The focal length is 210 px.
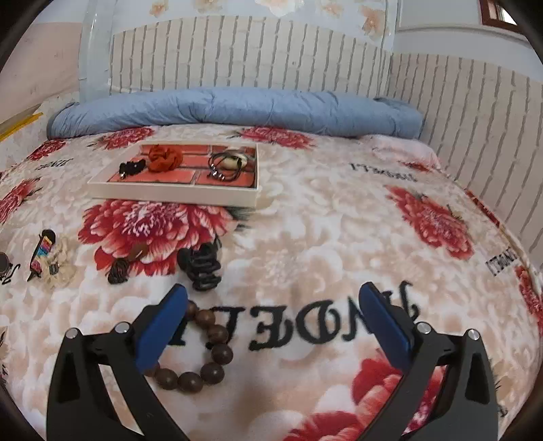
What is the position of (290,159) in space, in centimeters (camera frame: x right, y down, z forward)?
(4.4, -15.0, 48.5)

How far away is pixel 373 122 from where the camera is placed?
0.76 metres

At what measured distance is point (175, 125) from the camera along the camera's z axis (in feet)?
2.39

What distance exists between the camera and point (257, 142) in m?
0.58

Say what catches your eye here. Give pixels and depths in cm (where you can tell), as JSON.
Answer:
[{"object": "brown bead bracelet", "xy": [200, 353]}, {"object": "rolled blue quilt", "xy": [238, 109], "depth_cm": 73.5}, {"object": "colourful hair clip", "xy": [42, 254]}, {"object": "brick-pattern wall", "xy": [475, 119]}, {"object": "corded bracelet", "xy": [227, 165]}, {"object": "brown pendant", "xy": [120, 270], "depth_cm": 18.3}]

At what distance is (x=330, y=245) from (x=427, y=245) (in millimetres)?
214

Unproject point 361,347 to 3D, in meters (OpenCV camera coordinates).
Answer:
(0.087, 0.121, 0.164)

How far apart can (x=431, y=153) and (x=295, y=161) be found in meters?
0.78

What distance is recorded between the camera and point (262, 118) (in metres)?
0.76

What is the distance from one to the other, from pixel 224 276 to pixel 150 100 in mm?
874

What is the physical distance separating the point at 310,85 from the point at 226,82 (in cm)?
50.0

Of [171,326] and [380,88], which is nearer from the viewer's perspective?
[171,326]

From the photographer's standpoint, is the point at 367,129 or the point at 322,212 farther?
the point at 367,129

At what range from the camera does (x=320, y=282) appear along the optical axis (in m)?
0.23

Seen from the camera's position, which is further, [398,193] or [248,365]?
[398,193]

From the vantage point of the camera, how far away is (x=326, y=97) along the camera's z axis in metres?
0.81

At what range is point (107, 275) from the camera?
0.614 feet

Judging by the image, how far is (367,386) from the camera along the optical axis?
0.421 ft
